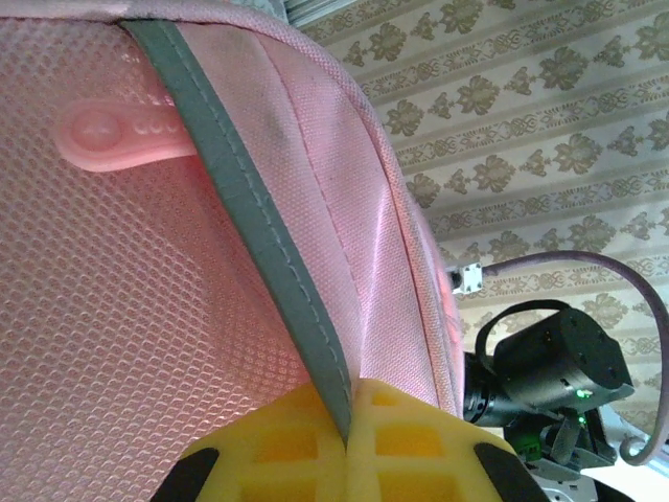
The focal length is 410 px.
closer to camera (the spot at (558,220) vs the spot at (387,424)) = The spot at (387,424)
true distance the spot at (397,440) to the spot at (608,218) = 76.8 centimeters
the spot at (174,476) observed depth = 5.8 centimeters
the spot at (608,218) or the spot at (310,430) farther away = The spot at (608,218)
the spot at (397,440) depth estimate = 7.2 centimeters
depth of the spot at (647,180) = 65.6 centimeters
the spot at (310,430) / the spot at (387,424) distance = 1.3 centimeters
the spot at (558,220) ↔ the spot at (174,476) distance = 78.1 centimeters
